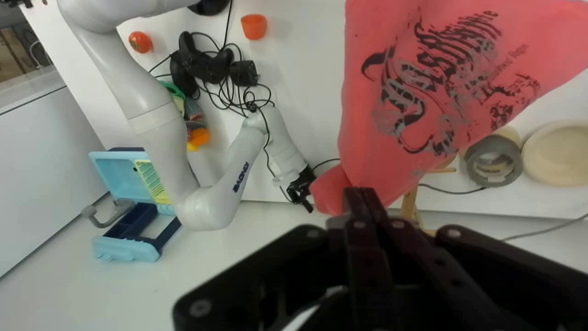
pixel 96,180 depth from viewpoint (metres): 1.449
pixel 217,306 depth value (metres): 0.087
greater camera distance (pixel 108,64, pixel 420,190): pixel 420,190
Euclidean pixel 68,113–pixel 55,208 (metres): 0.368
